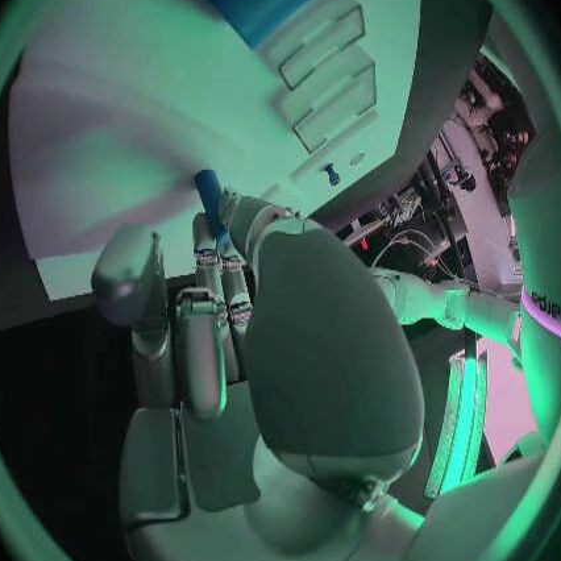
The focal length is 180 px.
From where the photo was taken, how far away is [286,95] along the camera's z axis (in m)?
0.095

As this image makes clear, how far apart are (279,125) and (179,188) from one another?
90 mm

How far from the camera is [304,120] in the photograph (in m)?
0.098

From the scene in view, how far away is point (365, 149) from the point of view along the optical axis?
199mm

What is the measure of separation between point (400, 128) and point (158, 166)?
0.297 m

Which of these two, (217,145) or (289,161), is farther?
(289,161)

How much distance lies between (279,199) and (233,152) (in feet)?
0.351

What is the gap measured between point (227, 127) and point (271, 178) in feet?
0.273

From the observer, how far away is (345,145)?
0.167 meters

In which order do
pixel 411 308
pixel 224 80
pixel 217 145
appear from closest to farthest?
pixel 224 80 → pixel 217 145 → pixel 411 308

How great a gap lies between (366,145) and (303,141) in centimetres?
13.4

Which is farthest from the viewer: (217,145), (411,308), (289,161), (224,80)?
(411,308)

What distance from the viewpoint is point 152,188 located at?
102mm

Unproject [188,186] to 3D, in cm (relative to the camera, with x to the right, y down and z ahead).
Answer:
(-7.4, -6.2, 12.4)

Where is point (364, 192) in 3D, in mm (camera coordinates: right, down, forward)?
(211, -173, 394)

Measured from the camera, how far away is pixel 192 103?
0.071 metres

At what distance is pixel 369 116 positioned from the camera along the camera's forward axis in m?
0.140

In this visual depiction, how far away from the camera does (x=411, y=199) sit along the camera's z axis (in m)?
1.175

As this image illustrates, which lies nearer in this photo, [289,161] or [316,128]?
[316,128]

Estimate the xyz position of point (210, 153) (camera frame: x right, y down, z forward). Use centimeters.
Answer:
(-5.1, -7.4, 10.9)

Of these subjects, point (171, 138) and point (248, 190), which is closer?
point (171, 138)

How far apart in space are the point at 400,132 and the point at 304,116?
0.711 ft

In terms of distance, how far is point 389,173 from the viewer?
347mm
